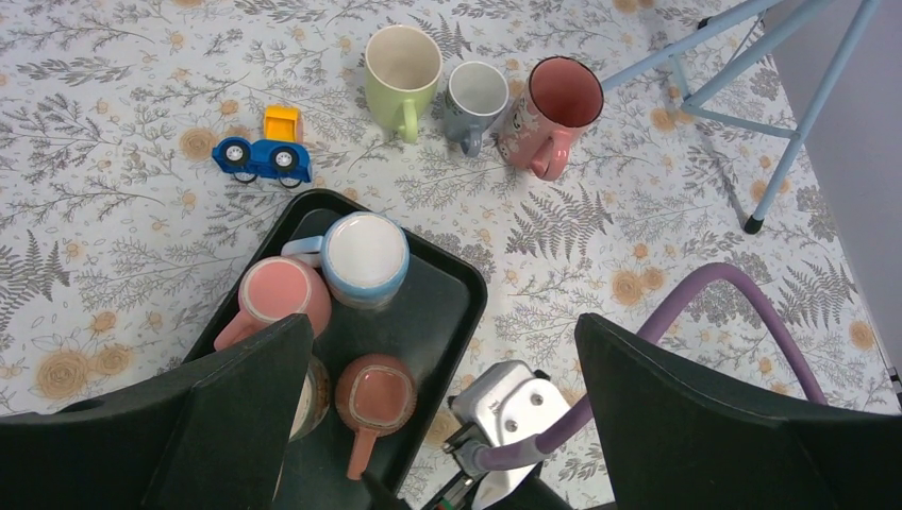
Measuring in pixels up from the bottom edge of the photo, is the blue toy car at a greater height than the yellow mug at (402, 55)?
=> No
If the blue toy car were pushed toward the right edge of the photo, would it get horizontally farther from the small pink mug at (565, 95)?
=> No
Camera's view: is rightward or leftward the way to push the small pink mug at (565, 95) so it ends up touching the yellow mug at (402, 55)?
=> Leftward
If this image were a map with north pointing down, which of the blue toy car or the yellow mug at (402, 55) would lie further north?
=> The blue toy car
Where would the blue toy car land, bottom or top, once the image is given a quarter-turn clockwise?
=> Top
